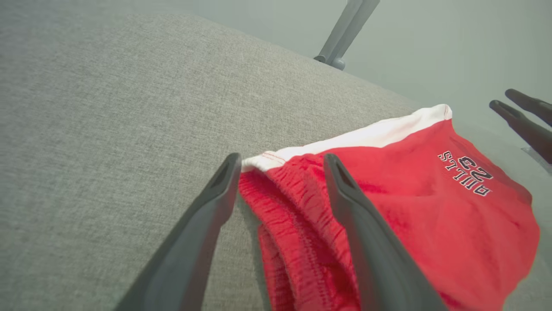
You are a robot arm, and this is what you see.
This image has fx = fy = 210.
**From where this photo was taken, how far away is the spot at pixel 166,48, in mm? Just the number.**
184

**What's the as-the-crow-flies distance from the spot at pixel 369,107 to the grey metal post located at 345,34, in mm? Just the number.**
378

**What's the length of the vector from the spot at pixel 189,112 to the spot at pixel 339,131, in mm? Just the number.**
130

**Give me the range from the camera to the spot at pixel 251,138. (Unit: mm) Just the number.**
157

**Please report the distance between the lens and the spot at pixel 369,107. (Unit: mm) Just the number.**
246

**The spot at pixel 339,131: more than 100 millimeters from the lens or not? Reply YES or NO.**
YES

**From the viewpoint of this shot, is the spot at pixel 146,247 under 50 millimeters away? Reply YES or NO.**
NO

